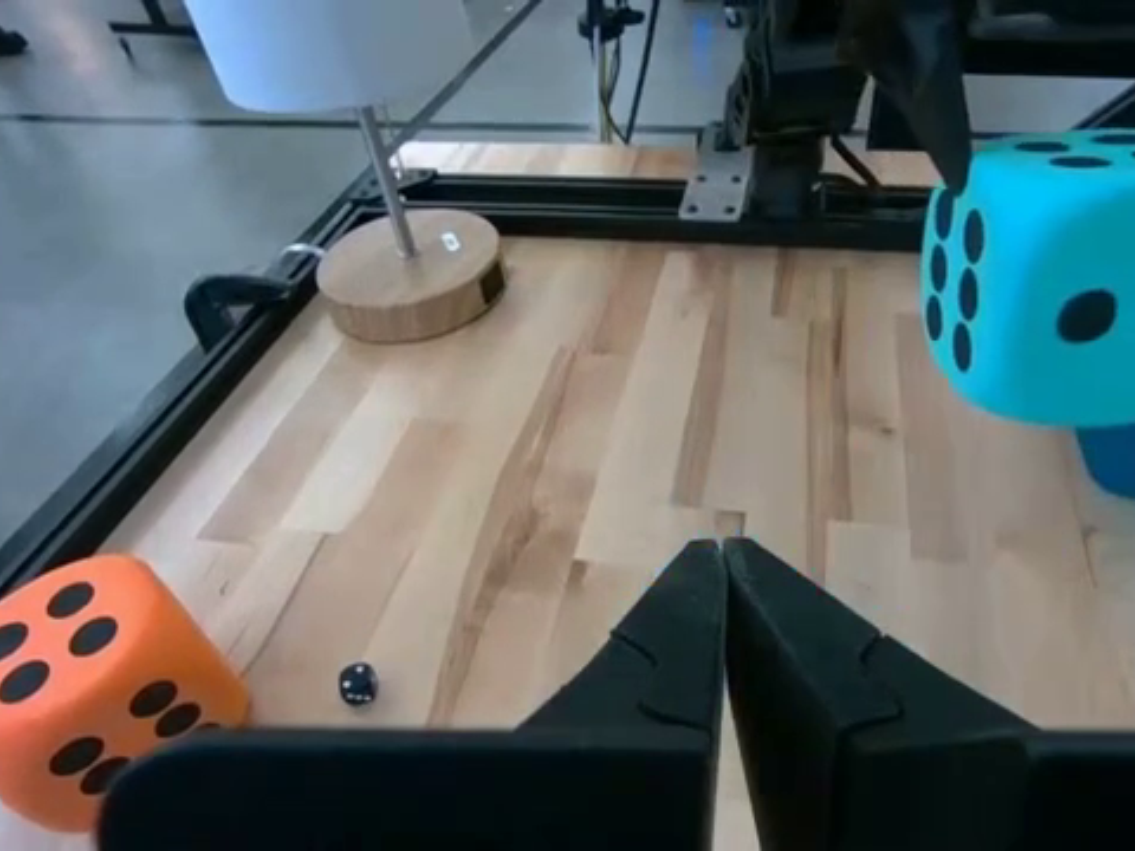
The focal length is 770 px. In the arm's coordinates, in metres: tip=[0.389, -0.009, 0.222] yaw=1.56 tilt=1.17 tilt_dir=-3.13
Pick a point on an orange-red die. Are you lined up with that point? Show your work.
Orange-red die: at (86, 674)
Spot straight below the gripper: below the picture
Offset right in the picture ≈ -0.233 m
Offset up in the picture ≈ 0.078 m
Picture right, in the arm's axes = (cos(yaw), sin(yaw)) = (cos(1.56), sin(1.56)) = (0.011, 1.000)
Picture up, in the arm's axes = (-sin(yaw), cos(yaw)) = (-1.000, 0.011)
Move = offset right × picture right + offset up × picture up = -0.233 × (0.011, 1.000) + 0.078 × (-1.000, 0.011) = (-0.081, -0.232) m
Target = tip + move = (0.389, -0.009) + (-0.081, -0.232) = (0.308, -0.241) m
Length of the move = √((-0.081)² + (-0.232)²) = 0.246 m
Lined up (within 0.02 m)? 0.246 ≥ 0.02, so no
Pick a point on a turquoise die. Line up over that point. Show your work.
Turquoise die: at (1105, 239)
Spot straight below the gripper: below the picture
Offset right in the picture ≈ 0.115 m
Offset up in the picture ≈ 0.124 m
Picture right, in the arm's axes = (cos(yaw), sin(yaw)) = (cos(1.56), sin(1.56)) = (0.011, 1.000)
Picture up, in the arm's axes = (-sin(yaw), cos(yaw)) = (-1.000, 0.011)
Move = offset right × picture right + offset up × picture up = 0.115 × (0.011, 1.000) + 0.124 × (-1.000, 0.011) = (-0.123, 0.116) m
Target = tip + move = (0.389, -0.009) + (-0.123, 0.116) = (0.266, 0.107) m
Length of the move = √((-0.123)² + 0.116²) = 0.169 m
Lined up before the move (within 0.02 m)? 0.169 ≥ 0.02, so no
